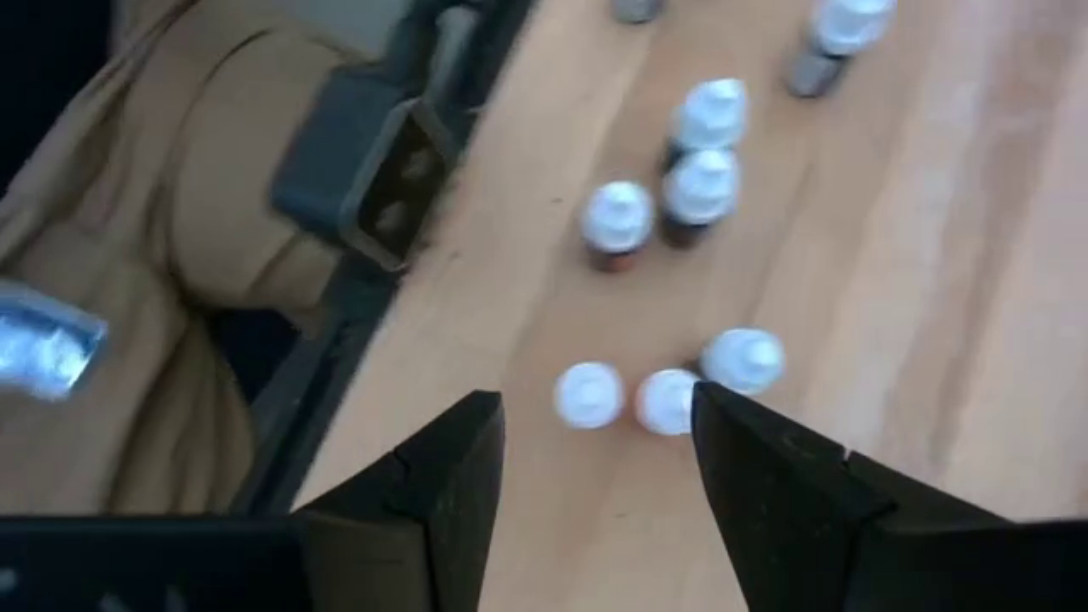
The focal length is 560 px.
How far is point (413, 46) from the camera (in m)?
0.164
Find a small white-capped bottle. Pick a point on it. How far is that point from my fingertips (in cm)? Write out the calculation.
Where the fingertips would meet: pixel (600, 404), depth ≈ 10.9 cm
Small white-capped bottle: pixel (742, 359), depth ≈ 14.1 cm
Forward = object depth − fingertip depth = 14.1 − 10.9 = 3.2 cm
Right of the fingertips ≈ 3.9 cm
Down from the fingertips ≈ -0.6 cm
Total distance = √(forward² + right² + down²) = √(3.2² + 3.9² + (-0.6)²) = 5.1 cm
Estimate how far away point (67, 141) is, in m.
0.368
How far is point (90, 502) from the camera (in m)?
0.375
